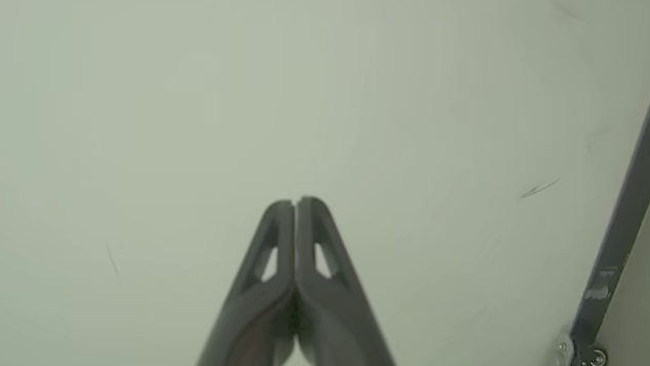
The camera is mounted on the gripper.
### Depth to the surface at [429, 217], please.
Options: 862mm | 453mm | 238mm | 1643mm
862mm

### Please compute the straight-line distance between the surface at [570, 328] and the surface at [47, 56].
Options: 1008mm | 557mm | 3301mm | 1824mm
1008mm

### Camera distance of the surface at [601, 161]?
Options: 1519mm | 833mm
833mm

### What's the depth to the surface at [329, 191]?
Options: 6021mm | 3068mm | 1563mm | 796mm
796mm

